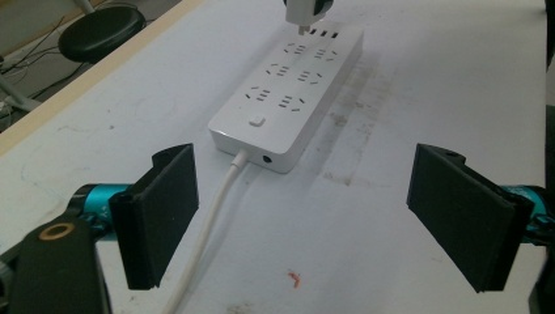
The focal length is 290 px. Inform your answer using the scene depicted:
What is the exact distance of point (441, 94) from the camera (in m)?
0.299

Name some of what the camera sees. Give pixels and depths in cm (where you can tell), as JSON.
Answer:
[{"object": "charger", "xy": [305, 12]}, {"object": "strip", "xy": [292, 92], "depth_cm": 28.5}]

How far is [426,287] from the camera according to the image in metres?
0.191

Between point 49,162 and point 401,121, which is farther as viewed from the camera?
point 49,162

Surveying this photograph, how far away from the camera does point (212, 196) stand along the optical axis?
256 mm

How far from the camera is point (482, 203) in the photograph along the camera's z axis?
7.2cm

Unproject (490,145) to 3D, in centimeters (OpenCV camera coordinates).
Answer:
(19.2, -1.0, 25.4)

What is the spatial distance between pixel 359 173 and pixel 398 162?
3.7cm

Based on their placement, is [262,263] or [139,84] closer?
[262,263]

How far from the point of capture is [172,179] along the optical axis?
3.32 inches

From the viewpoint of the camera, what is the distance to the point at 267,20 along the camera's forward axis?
44.0 cm

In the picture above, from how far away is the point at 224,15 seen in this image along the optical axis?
0.468 meters

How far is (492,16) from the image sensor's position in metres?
0.377

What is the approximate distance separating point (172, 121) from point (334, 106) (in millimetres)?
183

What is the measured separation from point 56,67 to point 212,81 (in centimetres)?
193.9

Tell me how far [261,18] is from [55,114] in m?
0.320

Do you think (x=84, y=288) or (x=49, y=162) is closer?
(x=84, y=288)

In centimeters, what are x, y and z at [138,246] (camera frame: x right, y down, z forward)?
(-3.5, 2.2, 7.0)
